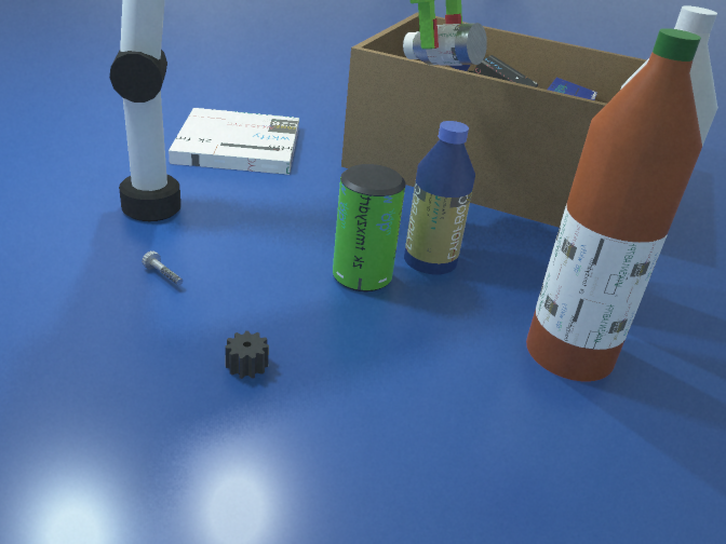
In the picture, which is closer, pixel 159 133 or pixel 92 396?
pixel 92 396

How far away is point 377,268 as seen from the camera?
27.77 inches

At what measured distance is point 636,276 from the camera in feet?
1.88

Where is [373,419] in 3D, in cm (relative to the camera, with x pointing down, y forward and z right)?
(12.4, 57.2, 0.9)

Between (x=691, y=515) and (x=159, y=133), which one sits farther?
(x=159, y=133)

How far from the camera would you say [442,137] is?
69.6cm

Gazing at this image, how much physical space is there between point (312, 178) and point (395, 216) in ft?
0.93

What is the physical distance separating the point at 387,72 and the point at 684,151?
457 millimetres

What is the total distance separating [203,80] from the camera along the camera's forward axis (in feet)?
3.99

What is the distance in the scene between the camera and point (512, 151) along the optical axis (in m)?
0.86

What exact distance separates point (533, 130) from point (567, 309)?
316 mm

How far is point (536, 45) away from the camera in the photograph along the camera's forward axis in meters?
1.03

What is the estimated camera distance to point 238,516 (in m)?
0.48

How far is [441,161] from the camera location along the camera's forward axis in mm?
701

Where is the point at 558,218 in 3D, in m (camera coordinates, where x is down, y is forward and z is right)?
(-0.070, 0.881, 0.256)

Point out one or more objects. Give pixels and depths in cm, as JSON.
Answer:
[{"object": "gear", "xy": [246, 354], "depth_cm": 58.9}, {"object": "can", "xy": [367, 227], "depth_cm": 67.5}, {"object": "bottle", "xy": [451, 45], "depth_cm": 72.9}]

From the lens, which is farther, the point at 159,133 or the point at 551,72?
the point at 551,72

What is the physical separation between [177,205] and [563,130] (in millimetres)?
476
